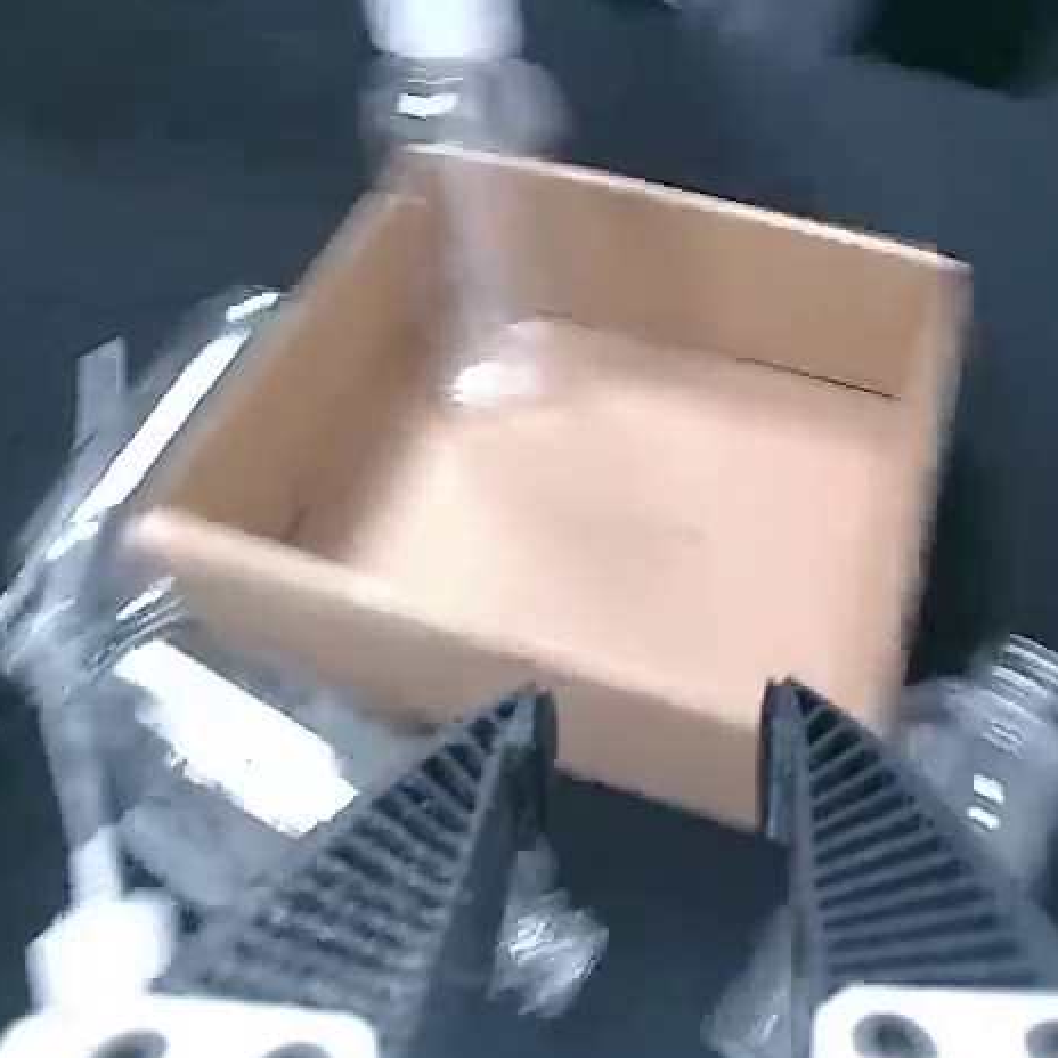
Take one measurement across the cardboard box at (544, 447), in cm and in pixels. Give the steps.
Real size ~ 15.9 cm
Edge pixels: (255, 355), (918, 566)
Size in pixels = sqrt((918 - 255)**2 + (566 - 355)**2) = 696 px
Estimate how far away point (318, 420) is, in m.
0.27
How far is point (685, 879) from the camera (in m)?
0.23
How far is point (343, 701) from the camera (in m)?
0.23
